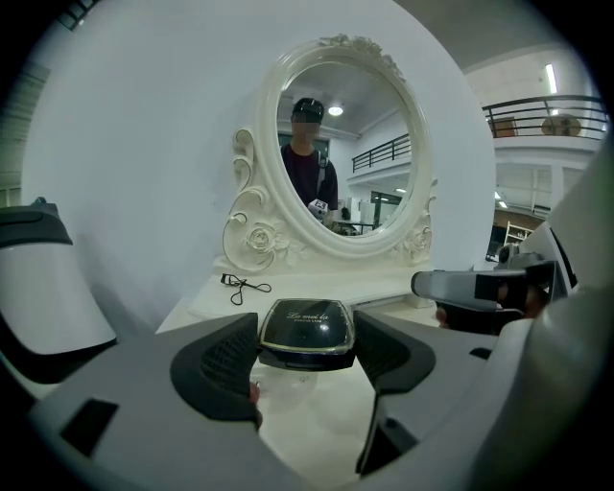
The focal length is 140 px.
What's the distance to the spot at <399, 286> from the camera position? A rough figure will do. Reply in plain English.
Somewhere near 33 cm.
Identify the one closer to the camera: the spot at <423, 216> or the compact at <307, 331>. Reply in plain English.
It's the compact at <307, 331>.
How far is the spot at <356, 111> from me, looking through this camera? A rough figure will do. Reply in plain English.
280 cm, roughly.
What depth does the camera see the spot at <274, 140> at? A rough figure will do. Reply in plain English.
Maybe 26 cm.
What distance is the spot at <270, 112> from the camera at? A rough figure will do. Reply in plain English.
The depth is 24 cm.
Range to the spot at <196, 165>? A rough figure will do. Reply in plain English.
27 cm.
